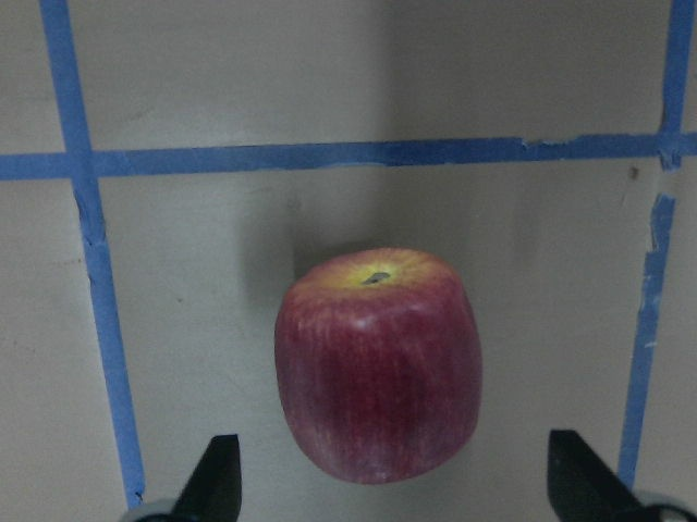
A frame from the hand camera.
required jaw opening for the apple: 70 millimeters
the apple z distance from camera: 152 millimeters
